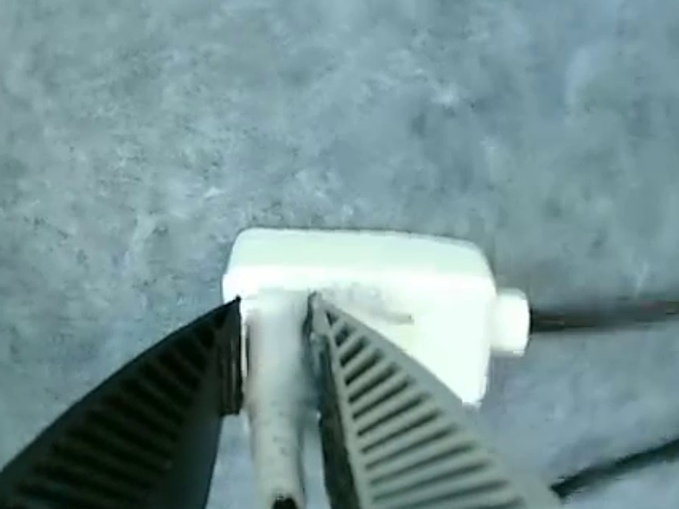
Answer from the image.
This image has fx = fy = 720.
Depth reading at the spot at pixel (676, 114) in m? It's about 0.124 m away.
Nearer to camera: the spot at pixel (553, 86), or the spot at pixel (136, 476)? The spot at pixel (136, 476), I think.
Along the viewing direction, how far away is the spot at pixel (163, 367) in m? Roughly 0.108 m from the viewpoint.
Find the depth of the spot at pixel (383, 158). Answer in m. Looks like 0.125 m.
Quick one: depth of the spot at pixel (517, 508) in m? It's about 0.085 m away.
